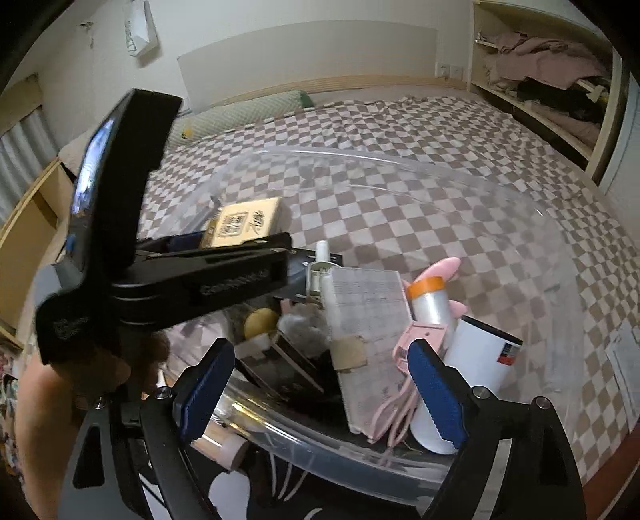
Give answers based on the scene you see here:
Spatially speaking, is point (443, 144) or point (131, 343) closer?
point (131, 343)

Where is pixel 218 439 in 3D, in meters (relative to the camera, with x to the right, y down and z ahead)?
(-0.123, 0.195, 0.227)

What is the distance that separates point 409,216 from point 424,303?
0.259 metres

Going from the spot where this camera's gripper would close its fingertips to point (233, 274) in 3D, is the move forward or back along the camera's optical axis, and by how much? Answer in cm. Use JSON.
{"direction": "back", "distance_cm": 3.3}

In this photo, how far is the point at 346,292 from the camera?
0.679ft

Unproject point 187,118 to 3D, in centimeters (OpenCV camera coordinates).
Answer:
(-58.5, -68.1, 79.7)

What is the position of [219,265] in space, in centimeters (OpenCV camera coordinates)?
(-4.0, -0.4, 9.1)

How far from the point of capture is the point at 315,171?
0.561m

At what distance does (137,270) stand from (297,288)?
257mm

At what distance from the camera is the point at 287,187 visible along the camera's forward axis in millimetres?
541

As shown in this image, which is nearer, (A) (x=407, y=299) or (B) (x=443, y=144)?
(A) (x=407, y=299)

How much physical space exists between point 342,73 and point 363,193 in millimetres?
795

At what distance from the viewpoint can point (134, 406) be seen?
6.0 cm

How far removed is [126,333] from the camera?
2.83 inches

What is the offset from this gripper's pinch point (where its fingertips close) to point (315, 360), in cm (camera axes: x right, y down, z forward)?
(-0.7, 4.5, 9.8)

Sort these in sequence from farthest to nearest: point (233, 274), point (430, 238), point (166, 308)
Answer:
point (430, 238) > point (233, 274) > point (166, 308)

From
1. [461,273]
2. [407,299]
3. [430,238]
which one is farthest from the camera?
[430,238]

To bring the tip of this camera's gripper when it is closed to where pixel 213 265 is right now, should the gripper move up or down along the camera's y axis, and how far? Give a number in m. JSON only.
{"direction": "up", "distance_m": 0.041}

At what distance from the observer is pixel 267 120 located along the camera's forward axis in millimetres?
800

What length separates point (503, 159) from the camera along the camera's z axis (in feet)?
1.711

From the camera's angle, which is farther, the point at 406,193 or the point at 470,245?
the point at 406,193

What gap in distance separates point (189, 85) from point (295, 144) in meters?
0.666

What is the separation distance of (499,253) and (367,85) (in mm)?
987

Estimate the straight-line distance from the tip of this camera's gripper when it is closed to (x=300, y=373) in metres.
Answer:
0.112

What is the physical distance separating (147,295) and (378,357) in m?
0.179

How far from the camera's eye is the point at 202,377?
0.080 metres

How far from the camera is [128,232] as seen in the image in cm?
6.9
